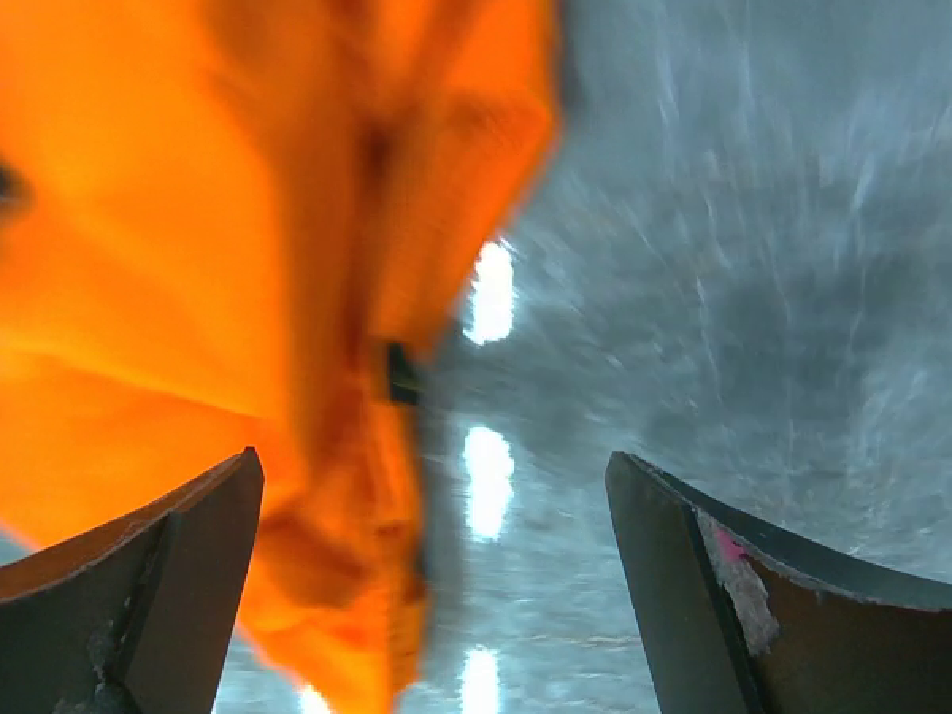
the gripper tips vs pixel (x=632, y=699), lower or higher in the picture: Higher
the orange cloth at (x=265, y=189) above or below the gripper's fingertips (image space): Above
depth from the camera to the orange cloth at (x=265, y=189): 155 millimeters
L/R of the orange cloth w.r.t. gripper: Left
